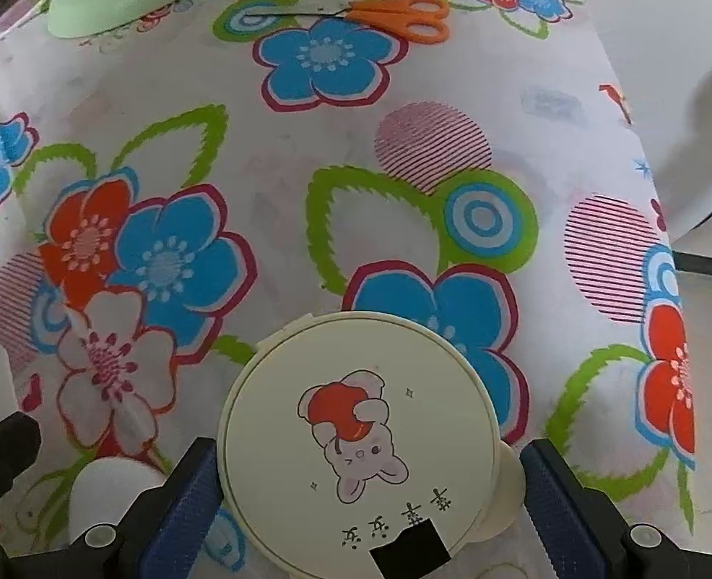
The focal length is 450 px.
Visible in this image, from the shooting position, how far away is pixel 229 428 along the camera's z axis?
10.8cm

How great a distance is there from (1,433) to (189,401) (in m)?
0.075

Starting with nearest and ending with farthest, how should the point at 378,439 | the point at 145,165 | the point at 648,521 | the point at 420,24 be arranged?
1. the point at 378,439
2. the point at 648,521
3. the point at 145,165
4. the point at 420,24

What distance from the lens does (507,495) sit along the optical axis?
0.339 feet

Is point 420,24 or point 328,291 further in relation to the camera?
point 420,24

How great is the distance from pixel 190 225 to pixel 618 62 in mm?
539

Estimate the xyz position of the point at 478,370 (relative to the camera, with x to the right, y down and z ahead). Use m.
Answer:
(0.046, 0.030, 0.161)

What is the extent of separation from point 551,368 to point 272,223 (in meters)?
0.128

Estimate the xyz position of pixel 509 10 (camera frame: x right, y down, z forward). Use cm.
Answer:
(10.1, -19.2, 24.7)

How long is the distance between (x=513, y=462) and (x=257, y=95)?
0.205 metres

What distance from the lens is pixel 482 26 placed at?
0.238 m

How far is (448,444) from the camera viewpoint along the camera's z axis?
0.107m

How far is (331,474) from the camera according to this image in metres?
0.104

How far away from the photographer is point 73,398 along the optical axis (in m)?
0.158

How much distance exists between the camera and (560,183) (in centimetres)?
19.3

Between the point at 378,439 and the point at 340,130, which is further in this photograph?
the point at 340,130

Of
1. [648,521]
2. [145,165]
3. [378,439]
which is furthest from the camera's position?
[145,165]

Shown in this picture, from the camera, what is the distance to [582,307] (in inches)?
6.70

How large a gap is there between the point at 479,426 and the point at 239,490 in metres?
0.064

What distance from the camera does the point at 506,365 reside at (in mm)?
162

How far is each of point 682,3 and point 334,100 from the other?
0.462 m

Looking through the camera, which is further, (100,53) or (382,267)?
(100,53)

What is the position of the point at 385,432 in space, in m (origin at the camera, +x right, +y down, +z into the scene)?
(0.007, 0.036, 0.108)
